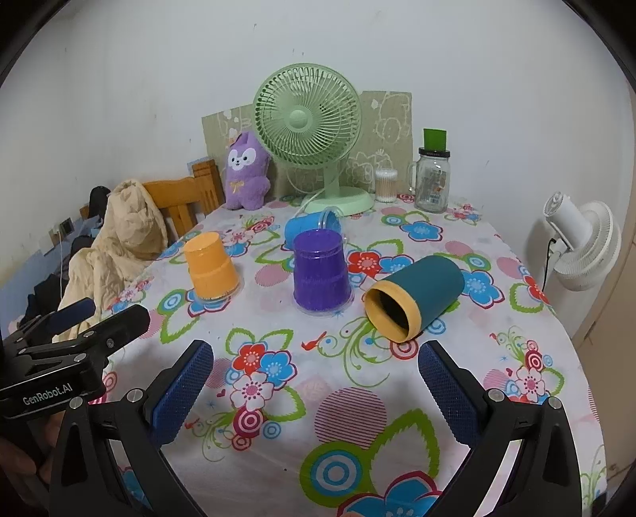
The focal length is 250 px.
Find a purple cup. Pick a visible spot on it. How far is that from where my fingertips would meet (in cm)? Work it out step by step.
Where the fingertips would meet: pixel (317, 339), depth ≈ 12.9 cm
Purple cup: pixel (321, 271), depth ≈ 24.9 cm
Ahead = object depth − fingertip depth = 24.9 − 12.9 = 12.0 cm
Right of the fingertips ≈ 0.5 cm
Down from the fingertips ≈ -3.7 cm
Distance = √(ahead² + right² + down²) = √(12.0² + 0.5² + (-3.7)²) = 12.6 cm
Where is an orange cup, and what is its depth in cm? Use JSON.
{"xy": [211, 267], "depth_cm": 28.8}
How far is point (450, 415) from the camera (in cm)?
7.2
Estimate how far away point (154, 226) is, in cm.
71.6
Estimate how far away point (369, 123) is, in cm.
52.9
